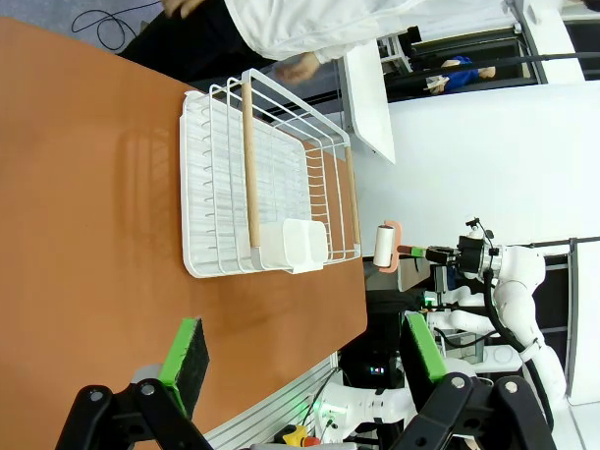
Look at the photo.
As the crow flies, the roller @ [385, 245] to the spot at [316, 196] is 23.1 centimetres.
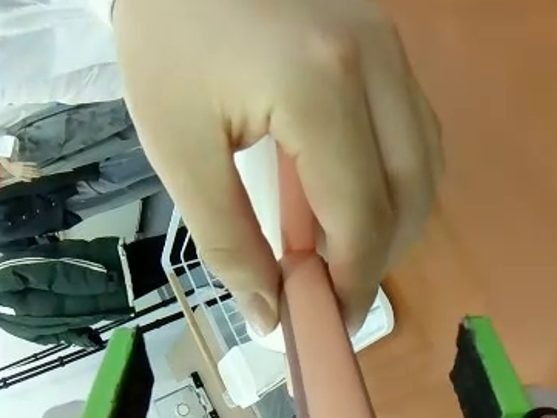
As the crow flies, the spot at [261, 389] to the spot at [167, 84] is 66.2 centimetres.
